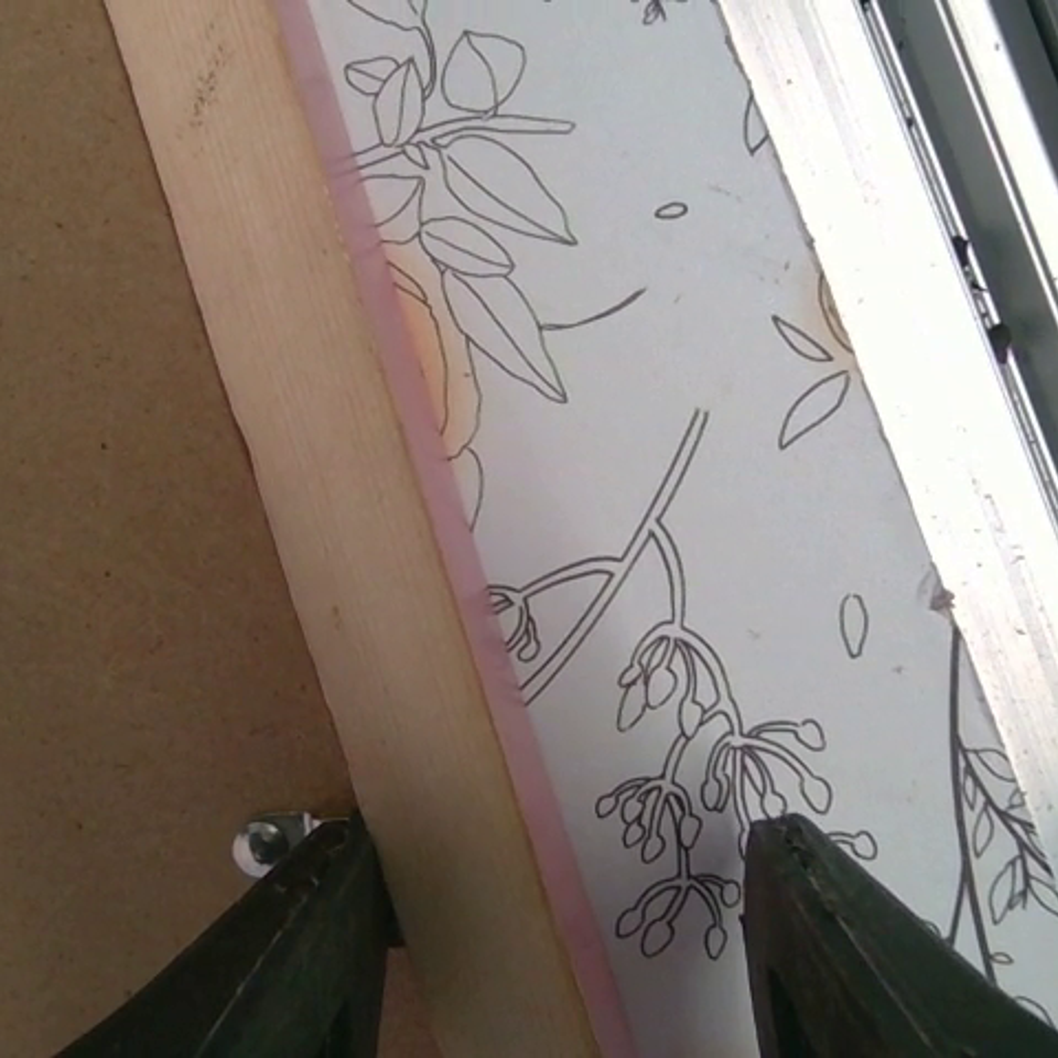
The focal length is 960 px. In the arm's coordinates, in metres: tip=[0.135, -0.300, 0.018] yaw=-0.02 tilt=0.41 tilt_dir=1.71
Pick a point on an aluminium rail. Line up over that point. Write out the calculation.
Aluminium rail: at (1019, 441)
Where the gripper would land: (569, 842)
Offset right in the image ≈ 0.056 m
Offset up in the image ≈ 0.043 m
Image right, in the arm's axes = (cos(yaw), sin(yaw)) = (cos(-0.02), sin(-0.02)) = (1.000, -0.020)
Image up, in the arm's axes = (-sin(yaw), cos(yaw)) = (0.020, 1.000)
Move = offset right · image right + offset up · image up = 0.056 · (1.000, -0.020) + 0.043 · (0.020, 1.000) = (0.057, 0.042) m
New position = tip + move = (0.135, -0.300) + (0.057, 0.042) = (0.192, -0.258) m
Distance to move = √(0.057² + 0.042²) = 0.071 m
Lined up to begin with (within 0.02 m)? 0.071 ≥ 0.02, so no
